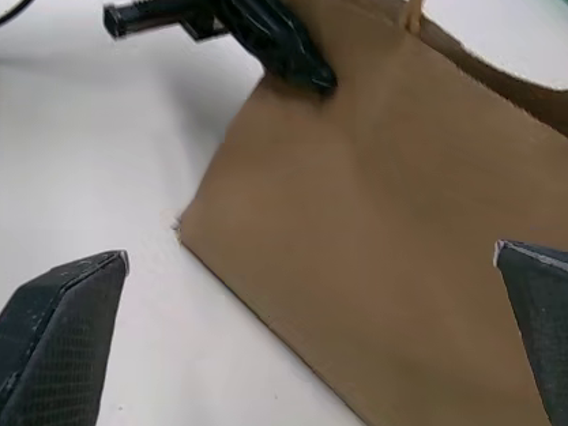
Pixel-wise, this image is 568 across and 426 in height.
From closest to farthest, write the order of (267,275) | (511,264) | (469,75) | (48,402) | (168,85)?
1. (48,402)
2. (511,264)
3. (469,75)
4. (267,275)
5. (168,85)

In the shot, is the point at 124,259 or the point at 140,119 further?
the point at 140,119

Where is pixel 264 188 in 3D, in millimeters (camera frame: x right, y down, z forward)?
(-9, -11, 242)

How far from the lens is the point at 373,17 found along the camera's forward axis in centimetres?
19.9

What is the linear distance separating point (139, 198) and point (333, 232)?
122 mm

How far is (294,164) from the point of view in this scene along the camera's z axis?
0.231 m

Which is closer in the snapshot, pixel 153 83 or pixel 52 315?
pixel 52 315

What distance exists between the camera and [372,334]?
22.8 cm

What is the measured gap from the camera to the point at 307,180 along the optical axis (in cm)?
22.9

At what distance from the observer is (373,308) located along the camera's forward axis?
223 mm

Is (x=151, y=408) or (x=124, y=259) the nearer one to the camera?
(x=124, y=259)

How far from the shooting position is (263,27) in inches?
8.51

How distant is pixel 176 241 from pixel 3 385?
0.736 ft

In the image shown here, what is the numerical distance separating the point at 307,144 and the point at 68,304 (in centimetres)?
16.4

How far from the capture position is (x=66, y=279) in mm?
79

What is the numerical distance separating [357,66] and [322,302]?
0.102m

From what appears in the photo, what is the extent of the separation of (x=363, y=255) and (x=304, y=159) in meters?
0.047

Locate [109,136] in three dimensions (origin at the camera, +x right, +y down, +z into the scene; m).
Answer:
(-0.103, -0.045, 0.314)

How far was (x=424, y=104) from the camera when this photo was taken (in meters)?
0.188

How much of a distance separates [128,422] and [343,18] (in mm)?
188

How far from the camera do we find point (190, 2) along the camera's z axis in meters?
0.229

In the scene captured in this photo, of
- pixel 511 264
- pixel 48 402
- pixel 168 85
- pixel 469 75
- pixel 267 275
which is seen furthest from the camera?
pixel 168 85

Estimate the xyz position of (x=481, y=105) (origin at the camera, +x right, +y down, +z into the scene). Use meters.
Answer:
(0.063, -0.035, 0.175)
